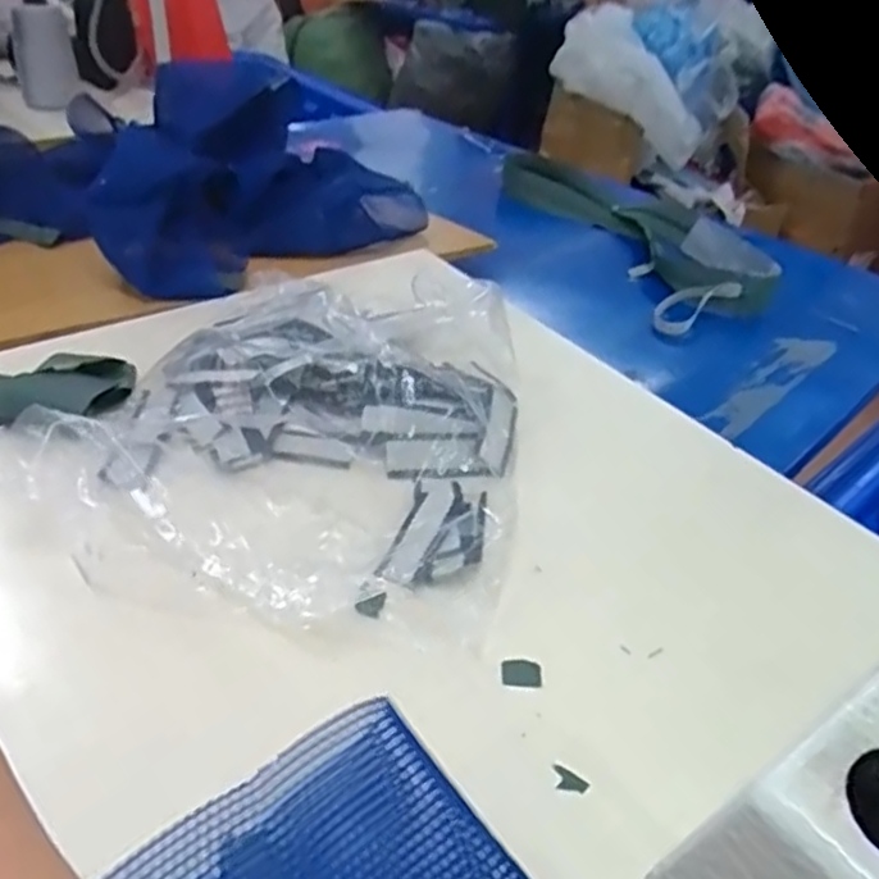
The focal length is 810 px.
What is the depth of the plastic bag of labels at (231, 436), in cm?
46.2
